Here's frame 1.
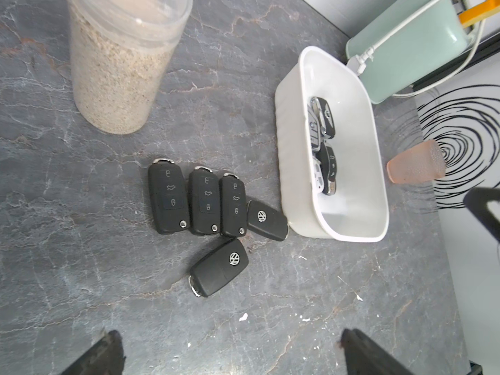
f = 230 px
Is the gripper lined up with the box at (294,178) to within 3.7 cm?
No.

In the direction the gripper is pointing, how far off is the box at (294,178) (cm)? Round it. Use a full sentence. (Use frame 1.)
Looking down the gripper's axis, the fingertips are behind the box at (294,178) by 22 cm.

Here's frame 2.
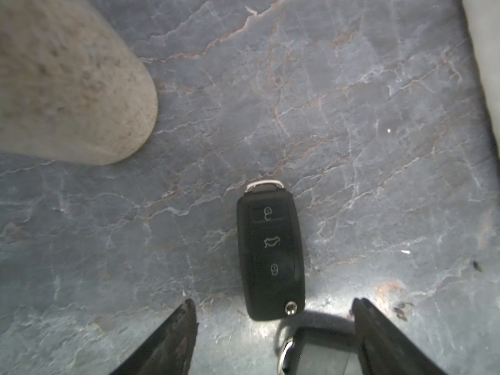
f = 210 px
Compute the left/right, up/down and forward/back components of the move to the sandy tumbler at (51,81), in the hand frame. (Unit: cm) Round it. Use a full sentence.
My fingers reach the sandy tumbler at (51,81) once I move 6 cm to the left, 9 cm up and 0 cm forward.

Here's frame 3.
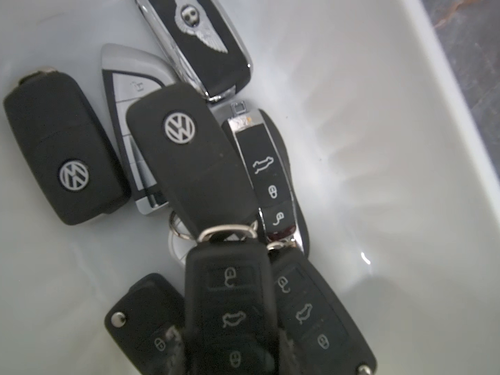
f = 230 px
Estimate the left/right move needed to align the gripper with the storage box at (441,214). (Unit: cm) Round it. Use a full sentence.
The lateral shift required before the jaws line up with the storage box at (441,214) is 9 cm to the right.

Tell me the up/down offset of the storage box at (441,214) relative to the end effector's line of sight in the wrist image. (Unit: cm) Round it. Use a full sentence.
Measured in the wrist cam image, the storage box at (441,214)'s vertical distance from the end effector's aim line is 4 cm up.

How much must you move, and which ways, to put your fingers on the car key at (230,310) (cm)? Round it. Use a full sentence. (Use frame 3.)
Reaching the car key at (230,310) means the fingers travel 0 cm to the left, 2 cm up and 0 cm back.

